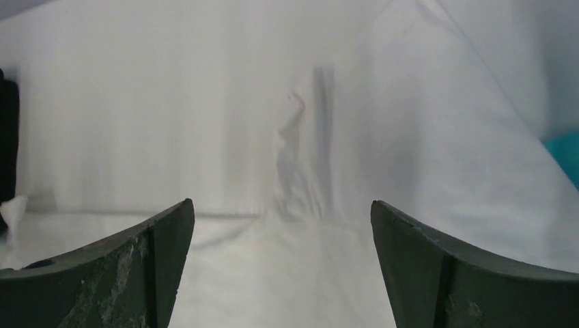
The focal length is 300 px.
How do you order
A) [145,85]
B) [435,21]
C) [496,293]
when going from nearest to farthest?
[496,293]
[435,21]
[145,85]

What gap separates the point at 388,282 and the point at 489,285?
0.214 feet

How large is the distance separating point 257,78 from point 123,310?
0.206 m

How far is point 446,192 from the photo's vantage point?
0.194 m

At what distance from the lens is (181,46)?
0.286 metres

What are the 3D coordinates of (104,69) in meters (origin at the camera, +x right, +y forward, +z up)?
(-0.210, 0.330, 0.109)

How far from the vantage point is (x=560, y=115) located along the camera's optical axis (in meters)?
0.173

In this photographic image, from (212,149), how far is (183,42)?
0.112 m

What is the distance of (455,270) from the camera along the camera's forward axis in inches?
2.97

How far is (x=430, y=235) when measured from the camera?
9.9 centimetres

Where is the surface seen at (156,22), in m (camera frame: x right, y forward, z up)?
(-0.138, 0.301, 0.148)

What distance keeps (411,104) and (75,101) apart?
37.2 centimetres

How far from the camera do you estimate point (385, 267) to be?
129mm

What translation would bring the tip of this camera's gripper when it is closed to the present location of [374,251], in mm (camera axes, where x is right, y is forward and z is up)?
(64, 61, -40)

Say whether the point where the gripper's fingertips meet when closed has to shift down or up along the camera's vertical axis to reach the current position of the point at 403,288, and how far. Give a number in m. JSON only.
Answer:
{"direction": "down", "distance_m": 0.025}

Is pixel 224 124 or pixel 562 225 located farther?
pixel 224 124

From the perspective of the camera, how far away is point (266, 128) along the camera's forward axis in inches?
9.76

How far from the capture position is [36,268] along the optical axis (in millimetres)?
69

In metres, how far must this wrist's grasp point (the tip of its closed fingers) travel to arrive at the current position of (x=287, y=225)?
0.092

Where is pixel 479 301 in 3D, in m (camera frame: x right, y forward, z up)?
(0.043, 0.066, -0.031)

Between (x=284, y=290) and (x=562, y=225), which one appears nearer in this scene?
(x=562, y=225)

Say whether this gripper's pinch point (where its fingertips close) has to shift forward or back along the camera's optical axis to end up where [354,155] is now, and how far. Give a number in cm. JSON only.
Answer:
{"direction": "forward", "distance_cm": 7.0}

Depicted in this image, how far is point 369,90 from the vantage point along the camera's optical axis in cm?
21.6

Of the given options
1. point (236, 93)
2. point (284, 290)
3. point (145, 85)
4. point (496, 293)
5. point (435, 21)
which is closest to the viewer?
point (496, 293)

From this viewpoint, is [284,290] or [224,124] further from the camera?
[224,124]

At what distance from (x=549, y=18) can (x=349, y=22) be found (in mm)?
123

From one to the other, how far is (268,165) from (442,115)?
134 millimetres
